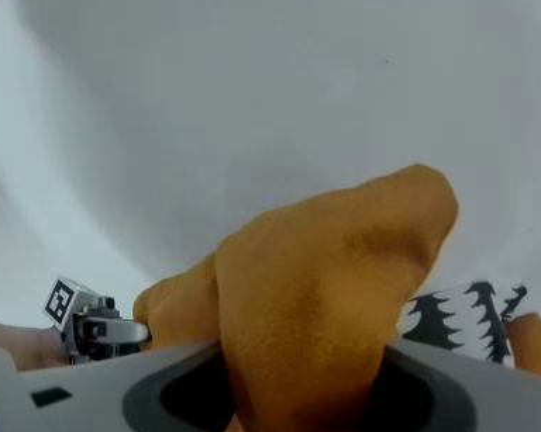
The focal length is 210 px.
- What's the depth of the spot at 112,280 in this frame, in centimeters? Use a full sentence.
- The estimated depth of the spot at 112,280 from the camera is 58.4 cm.
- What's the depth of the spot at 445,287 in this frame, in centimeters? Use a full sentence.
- The estimated depth of the spot at 445,287 from the camera is 17.0 cm.
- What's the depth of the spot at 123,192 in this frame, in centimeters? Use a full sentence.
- The estimated depth of the spot at 123,192 from the camera is 29.7 cm.
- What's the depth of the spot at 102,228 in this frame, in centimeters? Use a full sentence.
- The estimated depth of the spot at 102,228 from the camera is 40.7 cm.
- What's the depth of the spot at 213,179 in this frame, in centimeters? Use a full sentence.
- The estimated depth of the spot at 213,179 from the camera is 21.6 cm.
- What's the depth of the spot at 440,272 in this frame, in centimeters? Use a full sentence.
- The estimated depth of the spot at 440,272 from the camera is 16.6 cm.
